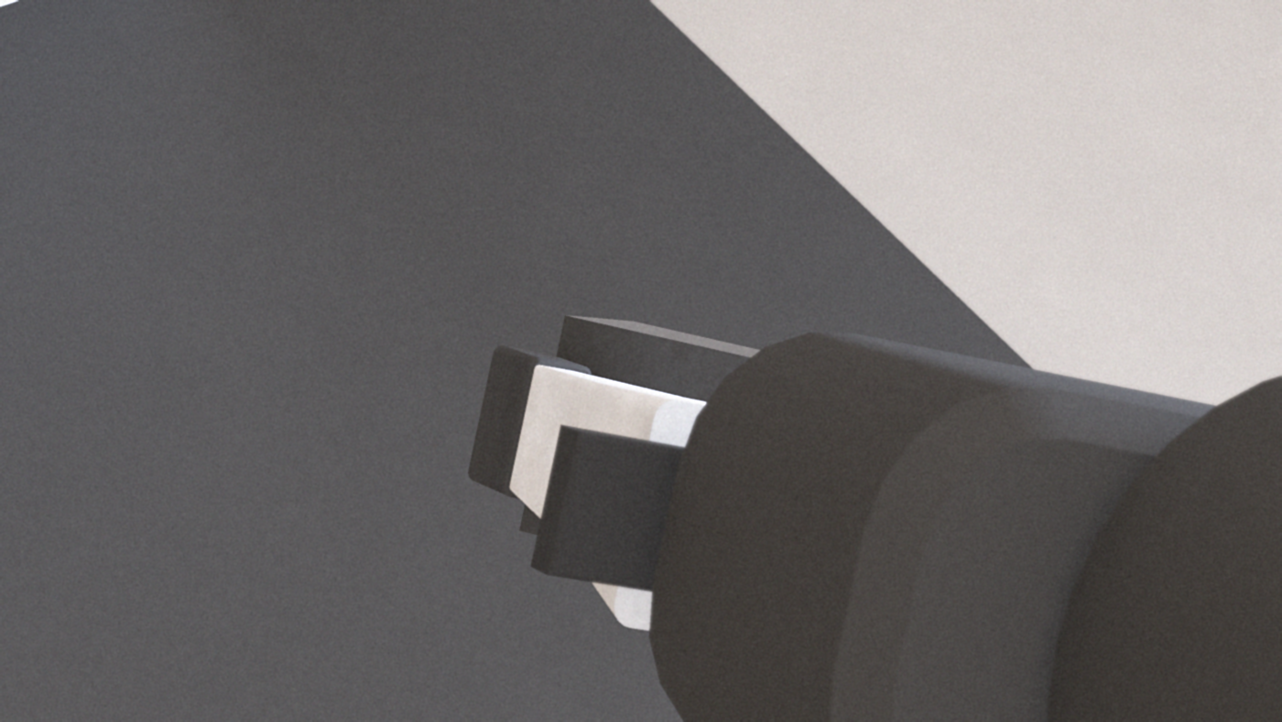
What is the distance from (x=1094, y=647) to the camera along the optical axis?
37.1 centimetres

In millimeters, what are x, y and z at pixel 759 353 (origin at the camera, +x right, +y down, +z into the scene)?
(13, -1, 417)

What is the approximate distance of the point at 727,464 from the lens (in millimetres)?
405

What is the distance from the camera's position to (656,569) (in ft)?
1.363

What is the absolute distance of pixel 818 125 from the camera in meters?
2.365

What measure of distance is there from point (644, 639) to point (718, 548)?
1.752ft

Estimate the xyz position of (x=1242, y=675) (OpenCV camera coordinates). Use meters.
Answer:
(0.055, 0.029, 0.348)

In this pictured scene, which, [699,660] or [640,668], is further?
[640,668]

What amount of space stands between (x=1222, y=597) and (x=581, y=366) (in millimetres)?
174

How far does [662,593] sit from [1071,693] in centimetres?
5.6

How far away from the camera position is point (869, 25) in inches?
96.18

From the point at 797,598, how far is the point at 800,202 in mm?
676

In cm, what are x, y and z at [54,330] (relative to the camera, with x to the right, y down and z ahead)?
(-15.1, -0.8, 98.7)

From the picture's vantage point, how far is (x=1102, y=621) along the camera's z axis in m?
0.371

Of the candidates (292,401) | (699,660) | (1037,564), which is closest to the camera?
(1037,564)

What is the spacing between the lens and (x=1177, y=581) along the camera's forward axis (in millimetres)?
363

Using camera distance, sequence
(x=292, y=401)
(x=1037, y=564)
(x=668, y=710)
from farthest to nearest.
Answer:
(x=292, y=401)
(x=668, y=710)
(x=1037, y=564)

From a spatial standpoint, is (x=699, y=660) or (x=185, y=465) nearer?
(x=699, y=660)

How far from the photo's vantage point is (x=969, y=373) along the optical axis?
39.0cm

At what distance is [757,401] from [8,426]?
1.903ft

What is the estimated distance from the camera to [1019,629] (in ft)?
1.242

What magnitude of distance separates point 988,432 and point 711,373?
148 mm

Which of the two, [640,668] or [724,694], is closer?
[724,694]
